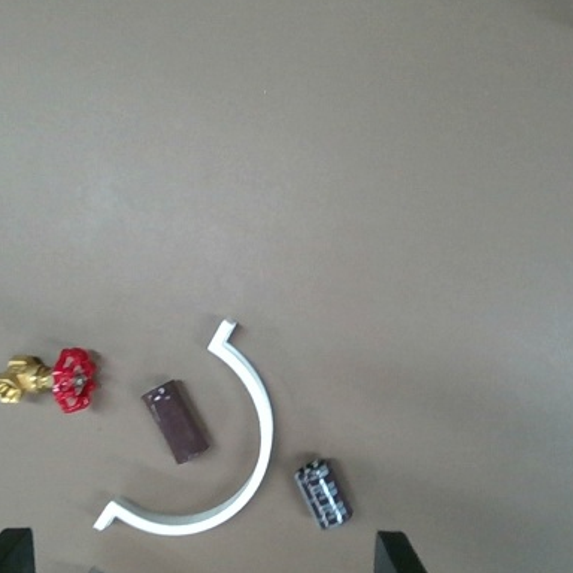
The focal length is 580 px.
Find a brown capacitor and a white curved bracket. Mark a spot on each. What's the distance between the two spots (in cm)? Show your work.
Brown capacitor: at (167, 403), depth: about 44.6 cm
White curved bracket: at (164, 524), depth: about 45.9 cm
Offset across the image: about 9.8 cm
Depth offset = 45.9 - 44.6 = 1.3 cm
Total distance = sqrt(offset across the image^2 + depth offset^2) = sqrt(9.8^2 + 1.3^2) = 9.9 cm
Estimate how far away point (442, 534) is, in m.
0.453
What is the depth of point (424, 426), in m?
0.448
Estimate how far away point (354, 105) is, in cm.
43.5
